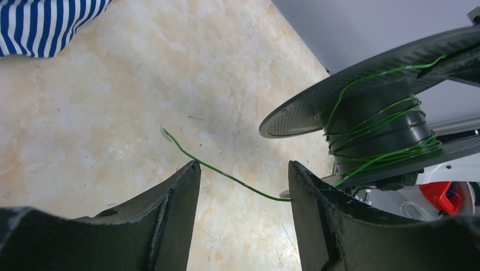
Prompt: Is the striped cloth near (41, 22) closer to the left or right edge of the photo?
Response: left

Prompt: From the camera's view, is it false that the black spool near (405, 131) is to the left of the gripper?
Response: yes

